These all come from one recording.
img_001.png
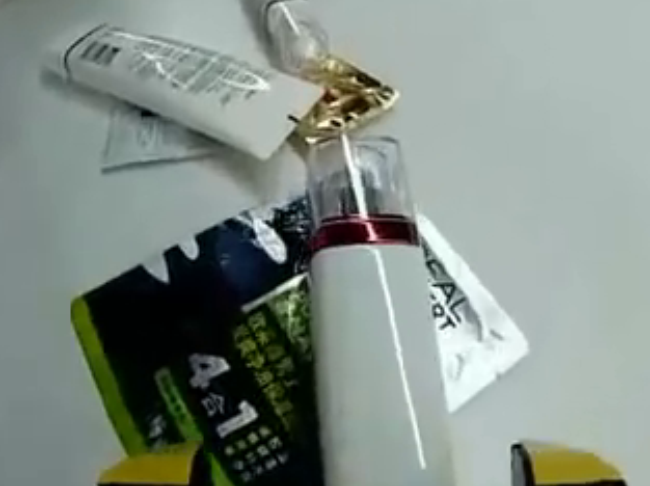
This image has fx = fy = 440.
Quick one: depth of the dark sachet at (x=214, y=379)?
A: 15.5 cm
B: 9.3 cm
A
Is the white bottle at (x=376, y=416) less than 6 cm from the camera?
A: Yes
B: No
B
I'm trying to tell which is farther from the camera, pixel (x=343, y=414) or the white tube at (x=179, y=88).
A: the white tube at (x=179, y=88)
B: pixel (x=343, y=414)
A
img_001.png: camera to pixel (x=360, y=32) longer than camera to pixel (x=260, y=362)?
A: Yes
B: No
A
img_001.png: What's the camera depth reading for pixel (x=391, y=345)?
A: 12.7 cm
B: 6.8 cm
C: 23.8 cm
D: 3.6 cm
A
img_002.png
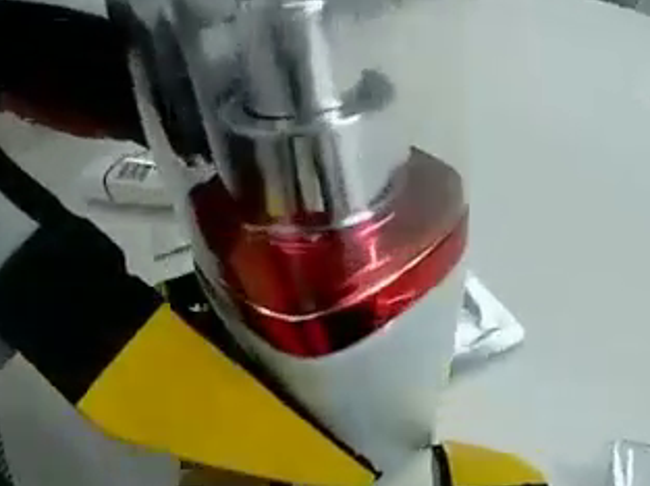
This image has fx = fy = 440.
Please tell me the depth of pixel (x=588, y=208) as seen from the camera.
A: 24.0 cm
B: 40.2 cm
A
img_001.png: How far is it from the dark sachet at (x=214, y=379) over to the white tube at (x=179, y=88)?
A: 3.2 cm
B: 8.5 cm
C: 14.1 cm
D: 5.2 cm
C
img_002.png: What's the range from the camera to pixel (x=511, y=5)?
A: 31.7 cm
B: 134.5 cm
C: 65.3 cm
C
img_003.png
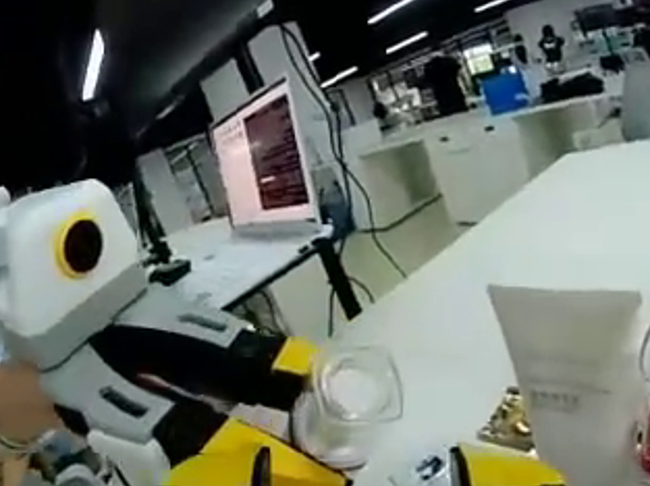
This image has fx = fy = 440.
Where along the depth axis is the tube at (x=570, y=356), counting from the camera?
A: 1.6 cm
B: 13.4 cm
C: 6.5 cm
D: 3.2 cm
B
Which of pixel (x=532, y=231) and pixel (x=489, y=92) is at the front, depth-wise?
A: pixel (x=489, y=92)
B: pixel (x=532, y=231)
B
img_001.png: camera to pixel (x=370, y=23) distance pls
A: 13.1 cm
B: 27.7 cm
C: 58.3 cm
B
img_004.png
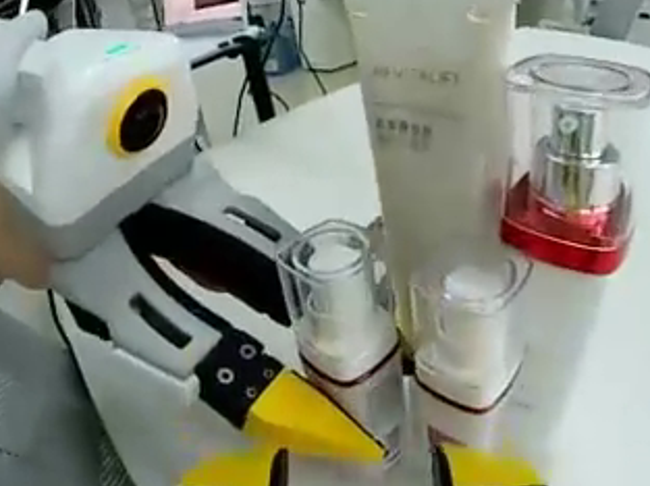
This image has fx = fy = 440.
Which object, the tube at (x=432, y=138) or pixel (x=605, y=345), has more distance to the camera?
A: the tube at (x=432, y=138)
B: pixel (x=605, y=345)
B
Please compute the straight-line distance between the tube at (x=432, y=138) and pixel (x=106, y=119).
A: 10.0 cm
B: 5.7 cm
A
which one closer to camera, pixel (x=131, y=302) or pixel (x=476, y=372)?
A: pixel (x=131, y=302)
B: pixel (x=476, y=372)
B
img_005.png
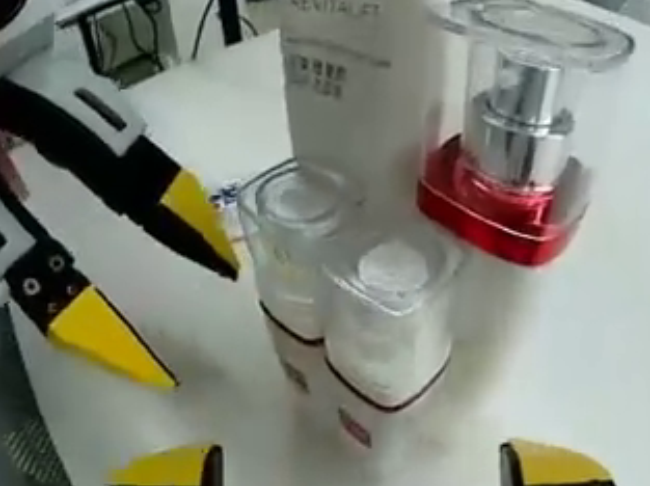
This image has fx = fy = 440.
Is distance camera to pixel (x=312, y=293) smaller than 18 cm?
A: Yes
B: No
A
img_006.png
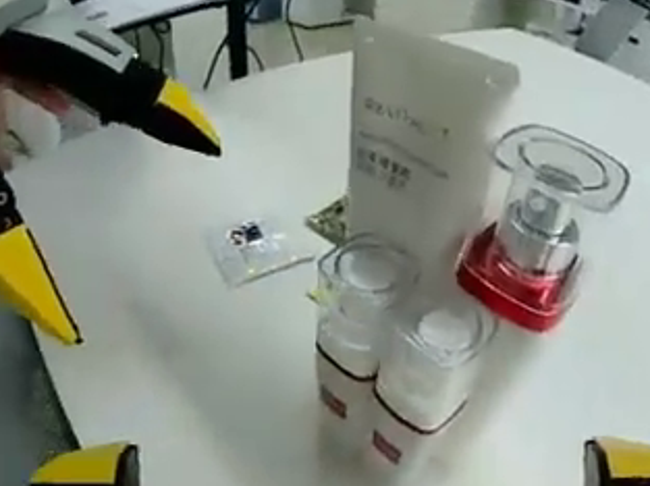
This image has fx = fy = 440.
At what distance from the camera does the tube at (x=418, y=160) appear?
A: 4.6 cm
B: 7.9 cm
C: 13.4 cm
C
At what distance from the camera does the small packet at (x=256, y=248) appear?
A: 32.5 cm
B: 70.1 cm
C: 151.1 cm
A
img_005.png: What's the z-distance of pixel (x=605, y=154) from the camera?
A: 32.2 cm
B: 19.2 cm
A
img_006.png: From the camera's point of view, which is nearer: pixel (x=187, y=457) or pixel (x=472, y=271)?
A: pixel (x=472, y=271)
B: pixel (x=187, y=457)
A
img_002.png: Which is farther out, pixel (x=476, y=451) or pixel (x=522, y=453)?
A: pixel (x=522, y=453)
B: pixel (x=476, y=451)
A
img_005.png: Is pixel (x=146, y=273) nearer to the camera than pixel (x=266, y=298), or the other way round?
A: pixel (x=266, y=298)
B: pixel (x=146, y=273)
A
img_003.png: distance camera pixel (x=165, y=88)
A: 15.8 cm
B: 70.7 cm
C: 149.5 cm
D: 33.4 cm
B
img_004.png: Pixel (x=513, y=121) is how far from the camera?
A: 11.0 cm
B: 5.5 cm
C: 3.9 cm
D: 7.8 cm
A
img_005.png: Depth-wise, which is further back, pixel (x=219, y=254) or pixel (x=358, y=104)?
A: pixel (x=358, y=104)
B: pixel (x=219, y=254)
B
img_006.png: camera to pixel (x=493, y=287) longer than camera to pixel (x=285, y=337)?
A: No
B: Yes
A
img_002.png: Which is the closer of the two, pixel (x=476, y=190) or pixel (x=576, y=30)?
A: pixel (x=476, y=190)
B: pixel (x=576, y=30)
A
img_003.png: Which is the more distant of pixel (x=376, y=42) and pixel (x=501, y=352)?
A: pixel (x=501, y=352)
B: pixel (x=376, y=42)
B
